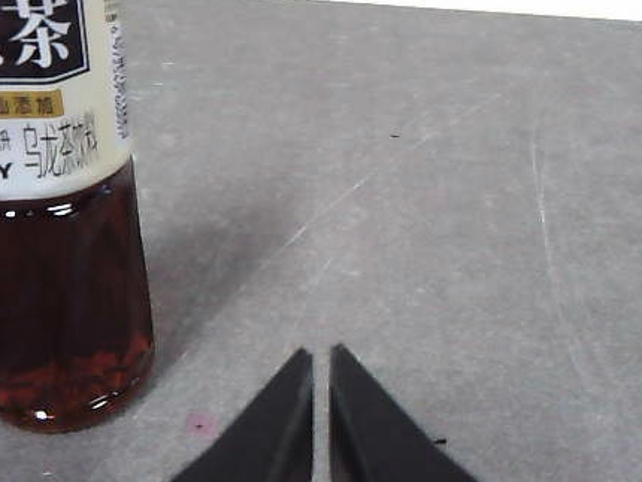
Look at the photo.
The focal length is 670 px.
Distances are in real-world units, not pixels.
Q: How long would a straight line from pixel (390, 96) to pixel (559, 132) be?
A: Roughly 12.5 cm.
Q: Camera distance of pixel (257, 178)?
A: It's roughly 39.7 cm from the lens.
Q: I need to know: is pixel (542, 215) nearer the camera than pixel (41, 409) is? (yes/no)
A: No.
